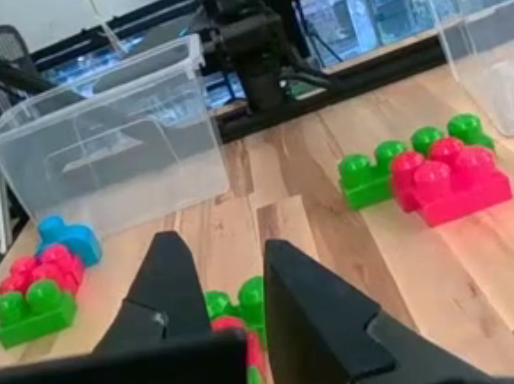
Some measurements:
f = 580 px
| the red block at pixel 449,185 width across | 0.07 m |
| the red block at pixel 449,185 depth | 0.42 m |
